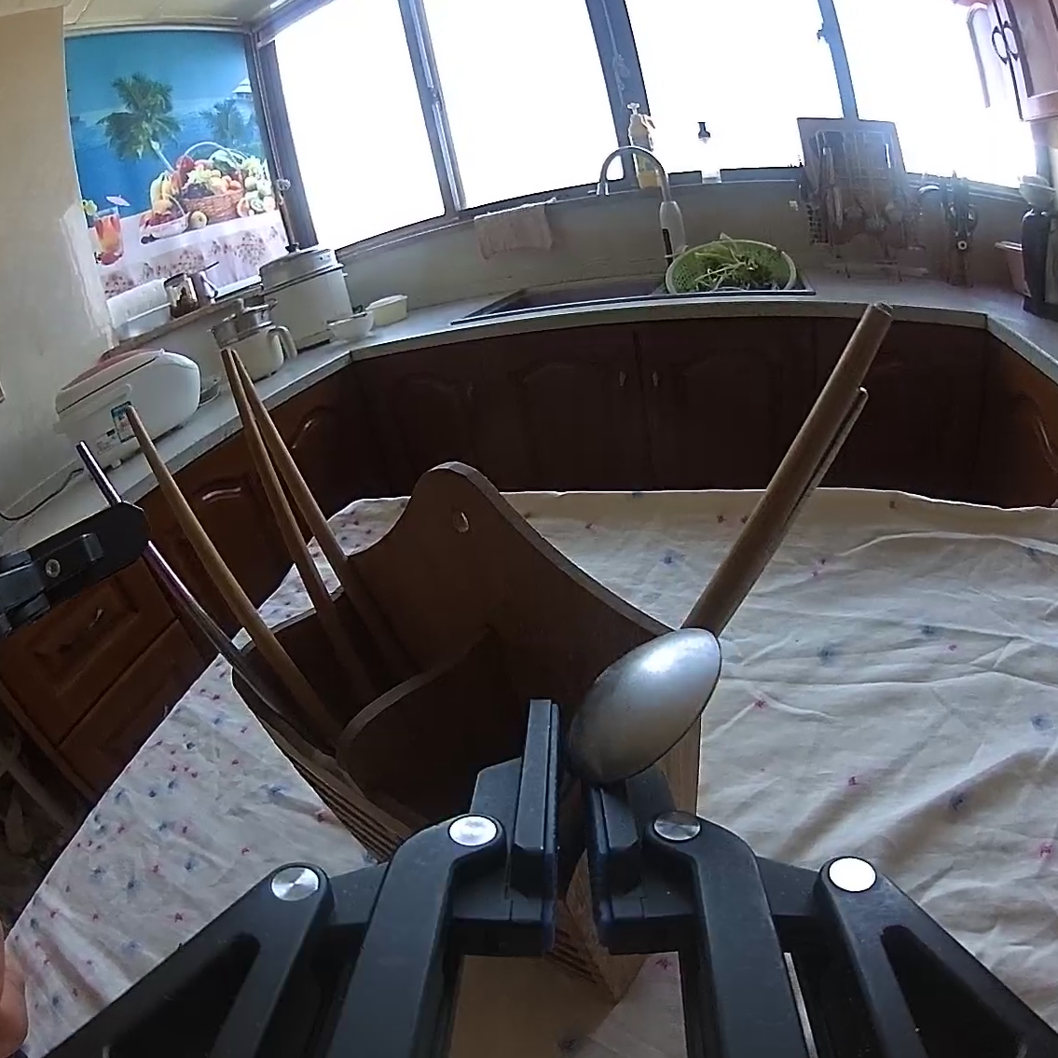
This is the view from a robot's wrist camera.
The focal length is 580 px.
1. In this picture, how far from the camera is the brown wooden utensil holder?
[a] 71.4 cm
[b] 35.6 cm
[c] 17.8 cm
c
2. How long is it, the metal spoon?
[a] 3.3 cm
[b] 5.0 cm
a
3. is the metal spoon over 0.7 cm wide
[a] Yes
[b] No
a
4. Between the metal spoon and the white dotted cloth, what's closest to the camera?
[a] the metal spoon
[b] the white dotted cloth
a
